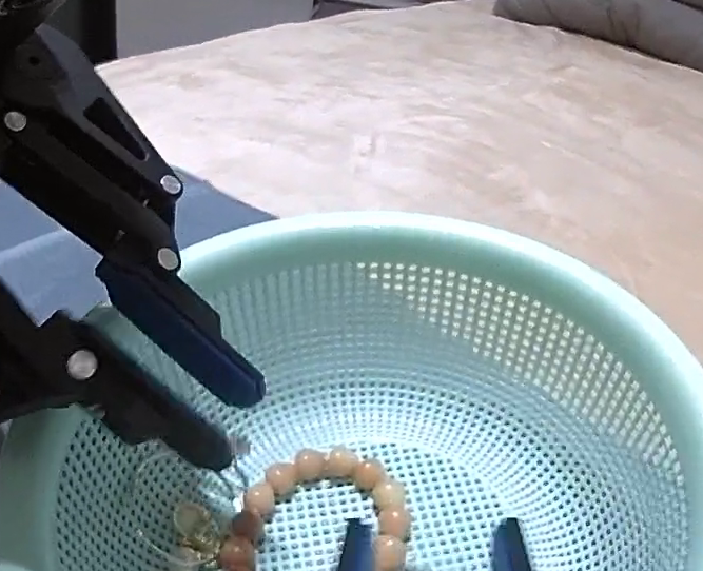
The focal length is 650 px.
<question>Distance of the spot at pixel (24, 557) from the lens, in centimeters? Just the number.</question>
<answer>13.5</answer>
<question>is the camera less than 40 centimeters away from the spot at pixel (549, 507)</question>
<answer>yep</answer>
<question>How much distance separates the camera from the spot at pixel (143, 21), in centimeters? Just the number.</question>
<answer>180.6</answer>
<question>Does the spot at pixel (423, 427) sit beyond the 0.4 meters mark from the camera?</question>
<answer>nope</answer>
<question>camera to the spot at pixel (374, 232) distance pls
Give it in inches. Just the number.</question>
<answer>9.9</answer>
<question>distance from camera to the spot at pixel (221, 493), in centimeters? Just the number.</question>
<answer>22.9</answer>
